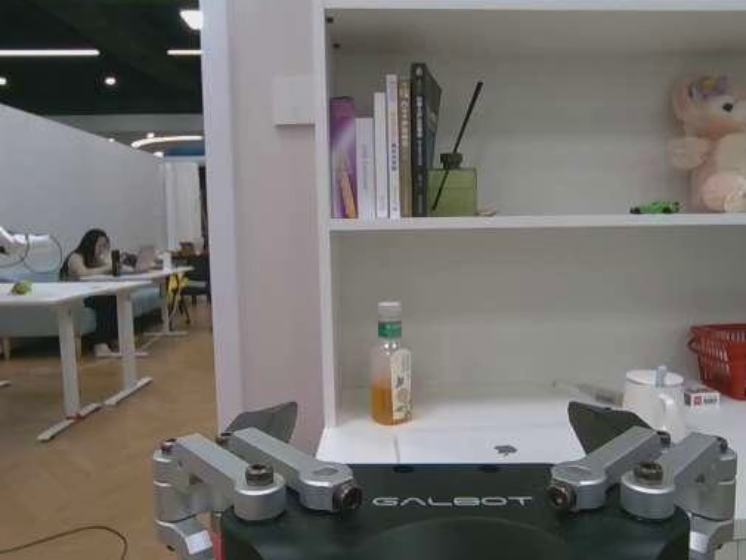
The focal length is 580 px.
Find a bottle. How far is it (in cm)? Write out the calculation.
Position in the image: (390, 359)
Edge pixels: (391, 302), (391, 424)
Span in the image = 424 - 302 = 122 px
Physical span ~ 20.3 cm
Distance from the camera = focal length * physical span / span in the image = 580 * 20.3 / 122 = 96.5 cm
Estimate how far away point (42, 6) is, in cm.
568.3
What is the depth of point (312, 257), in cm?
116.7
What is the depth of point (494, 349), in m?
1.202
